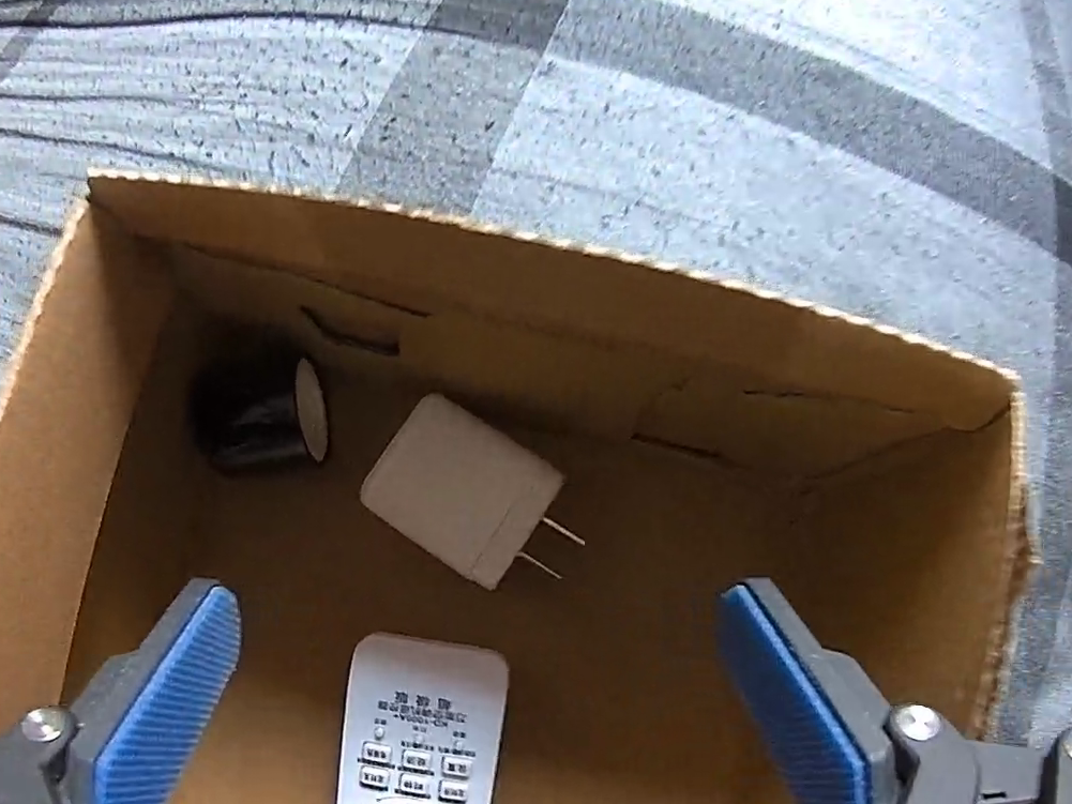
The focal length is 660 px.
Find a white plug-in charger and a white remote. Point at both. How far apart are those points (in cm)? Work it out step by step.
White plug-in charger: at (451, 484), depth ≈ 19.3 cm
White remote: at (421, 730), depth ≈ 17.7 cm
Offset across the image ≈ 7.3 cm
Depth offset = 19.3 − 17.7 = 1.6 cm
Total distance = √(offset across the image² + depth offset²) = √(7.3² + 1.6²) = 7.5 cm
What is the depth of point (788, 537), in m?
0.206
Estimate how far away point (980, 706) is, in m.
0.089
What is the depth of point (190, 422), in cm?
19.9
